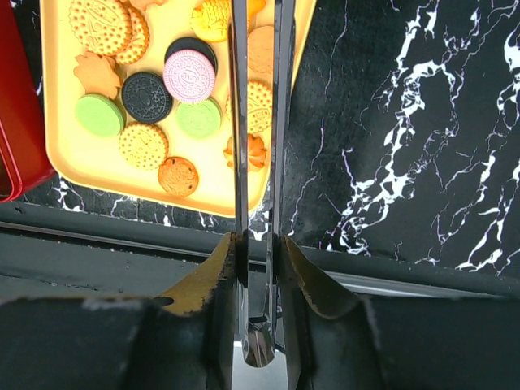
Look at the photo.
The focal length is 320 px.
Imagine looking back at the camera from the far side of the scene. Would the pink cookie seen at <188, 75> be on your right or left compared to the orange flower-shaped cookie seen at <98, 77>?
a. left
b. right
a. left

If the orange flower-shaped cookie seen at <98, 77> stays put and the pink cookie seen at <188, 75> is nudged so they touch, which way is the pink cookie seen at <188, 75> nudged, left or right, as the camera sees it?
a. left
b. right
a. left

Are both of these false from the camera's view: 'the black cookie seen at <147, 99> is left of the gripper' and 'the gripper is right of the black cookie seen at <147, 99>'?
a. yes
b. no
b. no

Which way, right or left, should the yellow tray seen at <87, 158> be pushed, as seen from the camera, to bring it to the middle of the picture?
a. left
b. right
b. right

